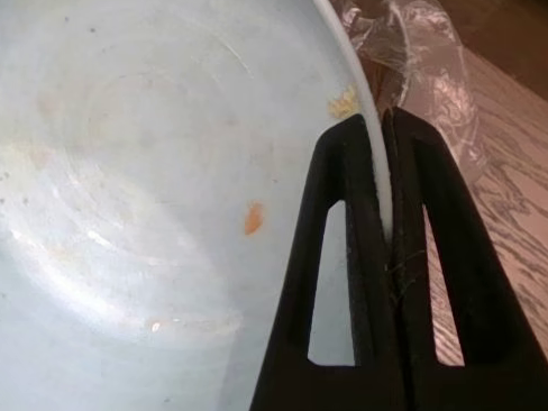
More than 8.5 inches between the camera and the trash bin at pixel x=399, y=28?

Yes.

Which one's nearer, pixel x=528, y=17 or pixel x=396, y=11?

Pixel x=396, y=11.

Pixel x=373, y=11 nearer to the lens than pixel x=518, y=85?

Yes.

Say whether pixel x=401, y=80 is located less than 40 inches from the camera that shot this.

Yes.

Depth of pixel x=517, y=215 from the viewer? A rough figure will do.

30 inches.

